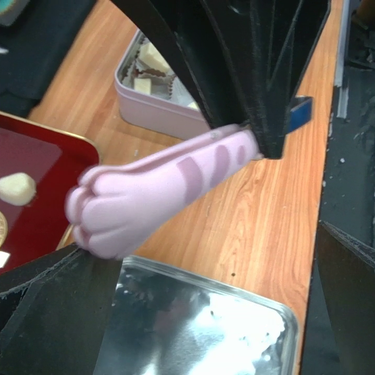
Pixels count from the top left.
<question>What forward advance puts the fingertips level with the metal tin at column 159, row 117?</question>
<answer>Roughly 210 millimetres.</answer>
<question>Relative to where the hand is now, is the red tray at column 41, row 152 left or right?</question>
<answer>Left.</answer>
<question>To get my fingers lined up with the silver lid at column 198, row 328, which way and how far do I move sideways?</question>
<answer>21 millimetres to the left.</answer>
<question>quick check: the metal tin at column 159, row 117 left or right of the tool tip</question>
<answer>Left.</answer>
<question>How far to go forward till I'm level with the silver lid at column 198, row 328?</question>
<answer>Roughly 17 millimetres.</answer>
